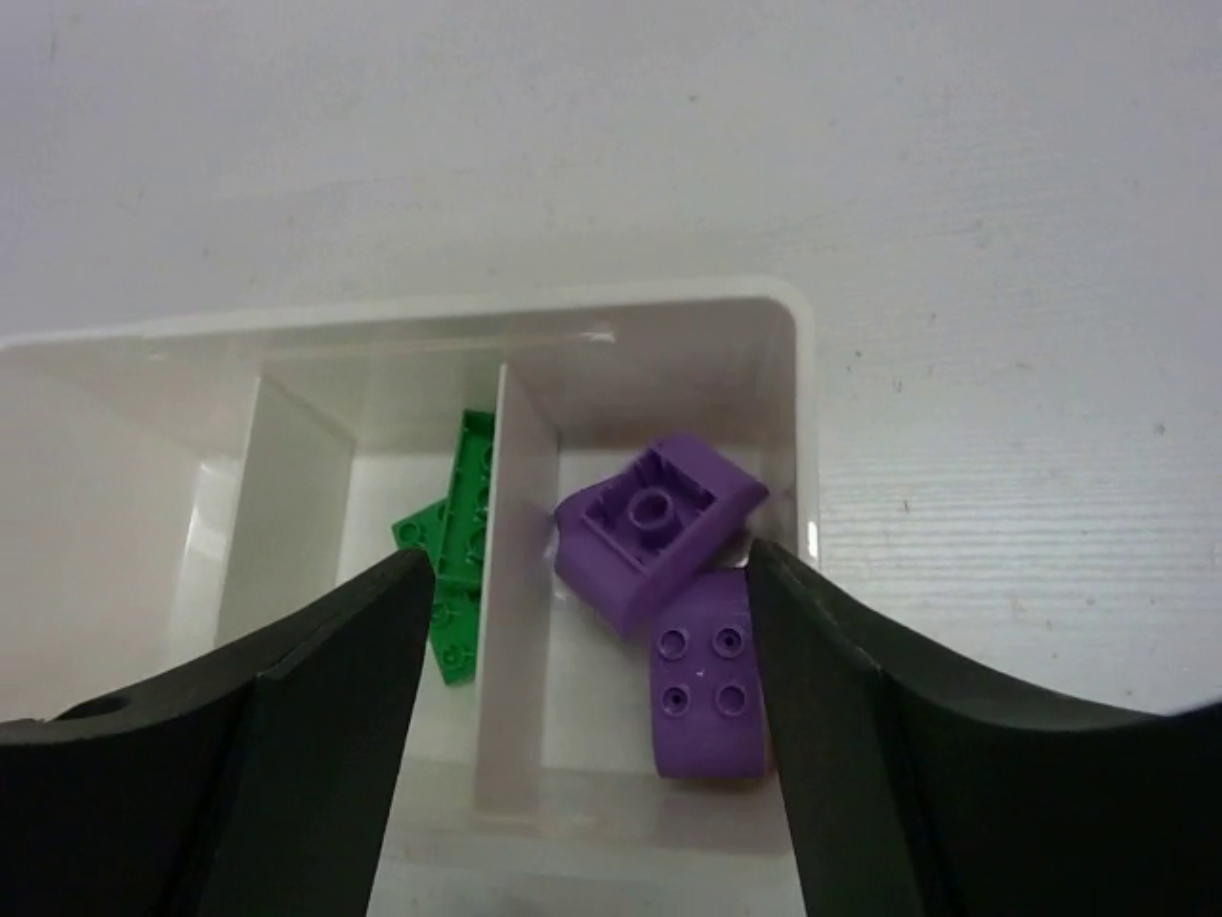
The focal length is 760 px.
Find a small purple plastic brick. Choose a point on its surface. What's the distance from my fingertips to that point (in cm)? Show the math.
Where the fingertips would meet: pixel (588, 561), depth ≈ 14.9 cm
Small purple plastic brick: pixel (711, 726), depth ≈ 21.2 cm
Ahead = object depth − fingertip depth = 21.2 − 14.9 = 6.3 cm
Right of the fingertips ≈ 3.2 cm
Down from the fingertips ≈ 5.5 cm
Straight-line distance = √(ahead² + right² + down²) = √(6.3² + 3.2² + 5.5²) = 9.0 cm
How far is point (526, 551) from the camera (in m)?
0.244
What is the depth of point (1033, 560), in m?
0.249
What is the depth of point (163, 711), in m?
0.072
